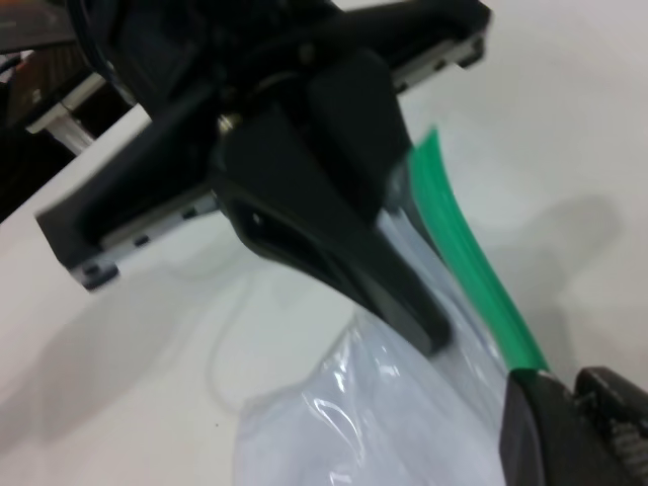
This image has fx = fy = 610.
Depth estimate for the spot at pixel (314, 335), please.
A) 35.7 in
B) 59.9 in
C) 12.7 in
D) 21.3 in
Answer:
C
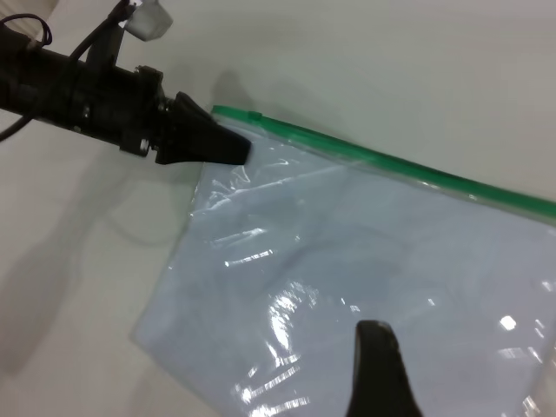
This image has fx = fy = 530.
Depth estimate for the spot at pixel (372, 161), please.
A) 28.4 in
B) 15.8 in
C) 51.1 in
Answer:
B
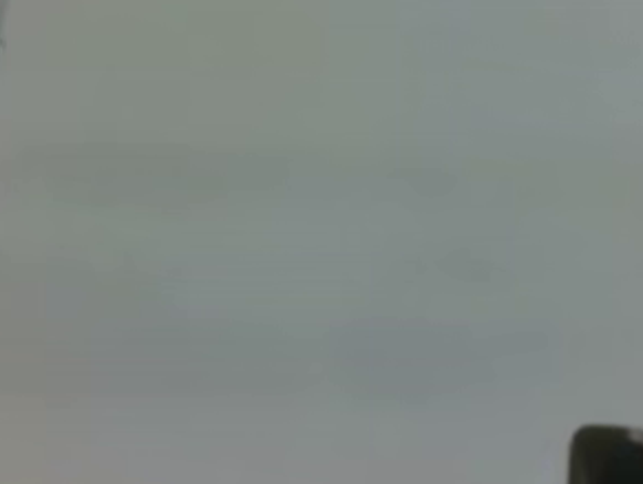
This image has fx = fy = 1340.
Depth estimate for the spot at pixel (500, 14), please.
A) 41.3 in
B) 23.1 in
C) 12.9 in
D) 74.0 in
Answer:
B
